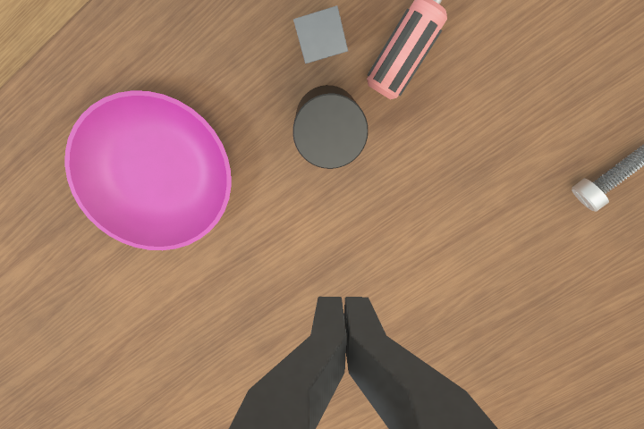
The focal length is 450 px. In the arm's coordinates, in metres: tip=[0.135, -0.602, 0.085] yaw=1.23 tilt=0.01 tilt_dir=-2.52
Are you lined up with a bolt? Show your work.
Bolt: at (613, 177)
Spot straight below the gripper: (324, 161)
Error right in the image ≈ 0.199 m
Error up in the image ≈ -0.017 m
Image right, in the arm's axes = (cos(yaw), sin(yaw)) = (cos(1.23), sin(1.23)) = (0.334, 0.942)
Image up, in the arm's axes = (-sin(yaw), cos(yaw)) = (-0.942, 0.334)
Move = error right × image right + error up × image up = 0.199 × (0.334, 0.942) + (-0.017) × (-0.942, 0.334) = (0.082, 0.182) m
New position = tip + move = (0.135, -0.602) + (0.082, 0.182) = (0.217, -0.420) m
Distance to move = √(0.082² + 0.182²) = 0.200 m
Lined up (within 0.02 m)? 0.200 ≥ 0.02, so no
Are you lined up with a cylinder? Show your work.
Cylinder: at (329, 128)
Spot straight below the gripper: (324, 161)
Error right in the image ≈ 0.002 m
Error up in the image ≈ 0.019 m
Image right, in the arm's axes = (cos(yaw), sin(yaw)) = (cos(1.23), sin(1.23)) = (0.334, 0.942)
Image up, in the arm's axes = (-sin(yaw), cos(yaw)) = (-0.942, 0.334)
Move = error right × image right + error up × image up = 0.002 × (0.334, 0.942) + 0.019 × (-0.942, 0.334) = (-0.017, 0.008) m
New position = tip + move = (0.135, -0.602) + (-0.017, 0.008) = (0.118, -0.594) m
Distance to move = √((-0.017)² + 0.008²) = 0.019 m
Lined up (within 0.02 m)? 0.019 < 0.02, so yes
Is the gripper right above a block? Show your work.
Block: at (320, 34)
Spot straight below the gripper: (324, 161)
Error right in the image ≈ -0.004 m
Error up in the image ≈ 0.069 m
Image right, in the arm's axes = (cos(yaw), sin(yaw)) = (cos(1.23), sin(1.23)) = (0.334, 0.942)
Image up, in the arm's axes = (-sin(yaw), cos(yaw)) = (-0.942, 0.334)
Move = error right × image right + error up × image up = -0.004 × (0.334, 0.942) + 0.069 × (-0.942, 0.334) = (-0.066, 0.019) m
New position = tip + move = (0.135, -0.602) + (-0.066, 0.019) = (0.069, -0.583) m
Distance to move = √((-0.066)² + 0.019²) = 0.069 m
Lined up (within 0.02 m)? 0.069 ≥ 0.02, so no
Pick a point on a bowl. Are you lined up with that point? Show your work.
Bowl: at (148, 170)
Spot straight below the gripper: (324, 161)
Error right in the image ≈ -0.124 m
Error up in the image ≈ -0.023 m
Image right, in the arm's axes = (cos(yaw), sin(yaw)) = (cos(1.23), sin(1.23)) = (0.334, 0.942)
Image up, in the arm's axes = (-sin(yaw), cos(yaw)) = (-0.942, 0.334)
Move = error right × image right + error up × image up = -0.124 × (0.334, 0.942) + (-0.023) × (-0.942, 0.334) = (-0.020, -0.124) m
New position = tip + move = (0.135, -0.602) + (-0.020, -0.124) = (0.115, -0.726) m
Distance to move = √((-0.020)² + (-0.124)²) = 0.126 m
Lined up (within 0.02 m)? 0.126 ≥ 0.02, so no
